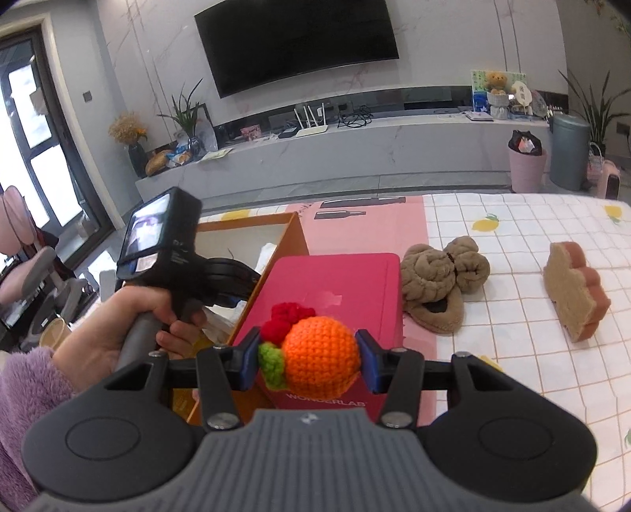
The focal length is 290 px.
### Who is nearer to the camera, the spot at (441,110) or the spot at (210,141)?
The spot at (441,110).

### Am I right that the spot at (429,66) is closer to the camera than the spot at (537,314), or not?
No.

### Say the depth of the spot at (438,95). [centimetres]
150 centimeters.

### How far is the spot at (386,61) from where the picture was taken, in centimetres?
144 centimeters.

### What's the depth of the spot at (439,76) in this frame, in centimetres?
141 centimeters.

